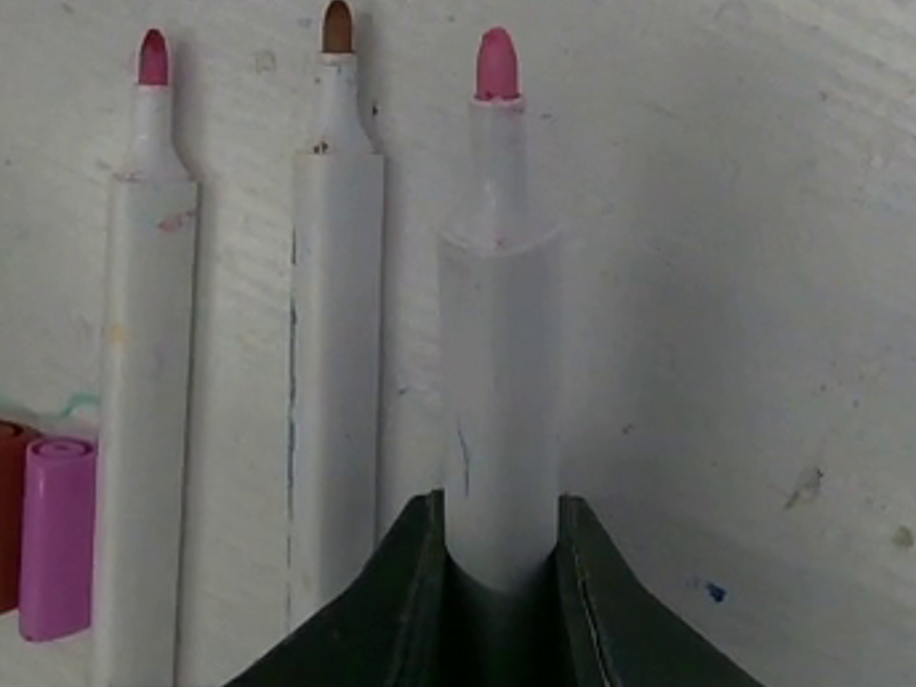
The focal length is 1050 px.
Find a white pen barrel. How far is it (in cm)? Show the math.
Location: (334, 312)
Edge pixels: (292, 390), (380, 392)
Span in the image = √((380 - 292)² + (392 - 390)²) = 88 px
Physical span ≈ 1.2 cm
Depth = focal length × physical span / span in the image = 1050 × 1.2 / 88 = 14.3 cm
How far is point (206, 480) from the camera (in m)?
0.16
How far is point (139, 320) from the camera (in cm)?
15.1
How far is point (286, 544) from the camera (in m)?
0.16
